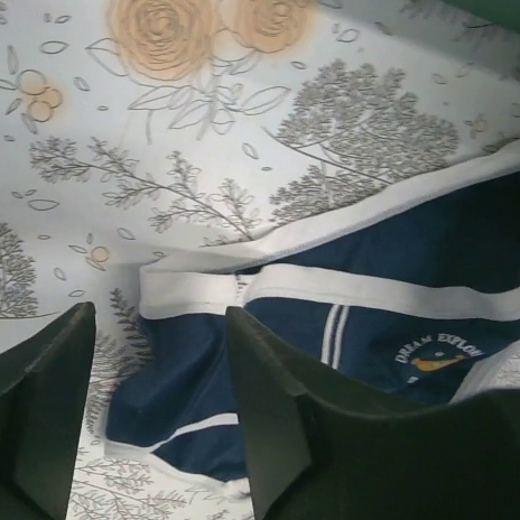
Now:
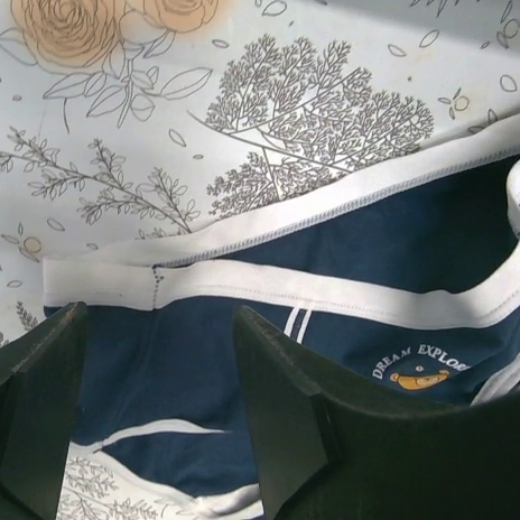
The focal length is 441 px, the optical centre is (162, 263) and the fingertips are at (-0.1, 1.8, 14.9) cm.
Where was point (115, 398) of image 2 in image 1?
[189, 398]
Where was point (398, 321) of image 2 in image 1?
[417, 312]
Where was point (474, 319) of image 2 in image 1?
[494, 313]
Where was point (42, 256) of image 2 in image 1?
[108, 265]
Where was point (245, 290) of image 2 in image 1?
[296, 291]
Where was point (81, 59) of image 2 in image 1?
[170, 73]
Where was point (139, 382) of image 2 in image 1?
[211, 383]
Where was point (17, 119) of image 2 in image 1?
[99, 129]
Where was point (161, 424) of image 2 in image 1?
[216, 418]
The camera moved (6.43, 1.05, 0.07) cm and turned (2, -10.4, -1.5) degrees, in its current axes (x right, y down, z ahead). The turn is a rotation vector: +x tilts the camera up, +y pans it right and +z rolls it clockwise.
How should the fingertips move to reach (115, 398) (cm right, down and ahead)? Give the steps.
In image 1: (189, 398)
Lens distortion: small
Corrected for the turn = (189, 398) rotated by (-2, 10.4, 1.5) degrees = (268, 421)
Disparity in x = 268 - 115 = 153 px
Pixels from centre = 268 - 162 = 106 px
Depth = (focal length * move right - pixels from centre * move ahead) / disparity = (441 * 6.43 - 106 * 0.07) / 153 = (2835.63 - 7.42) / 153 = 2828.21 / 153 = 18.5 cm
Right of the camera = (x - centre x) * depth / focal length = (115 - 162) * 18.5 / 441 = -2.0 cm
Down from the camera = (y - centre y) * depth / focal length = (398 - 263) * 18.5 / 441 = 5.7 cm
From the fingertips = (right, down, depth) - fingertips = (-2.0, 5.7, 18.5) - (-0.1, 1.8, 14.9) = (-1.9, 3.9, 3.6) cm
Is that point where the fingertips would close? no
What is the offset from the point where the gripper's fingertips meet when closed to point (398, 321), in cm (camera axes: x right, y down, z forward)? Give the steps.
In image 1: (417, 312)
Lens distortion: small
Corrected for the turn = (417, 312) rotated by (-2, 10.4, 1.5) degrees = (538, 344)
Disparity in x = 538 - 398 = 140 px
Pixels from centre = 538 - 162 = 376 px
Depth = (focal length * move right - pixels from centre * move ahead) / disparity = (441 * 6.43 - 376 * 0.07) / 140 = (2835.63 - 26.32) / 140 = 2809.31 / 140 = 20.1 cm
Right of the camera ≈ 10.9 cm
Down from the camera ≈ 2.7 cm
From the fingertips = (right, down, depth) - fingertips = (10.9, 2.7, 20.1) - (-0.1, 1.8, 14.9) = (11.0, 0.9, 5.2) cm
Is that point where the fingertips would close? no
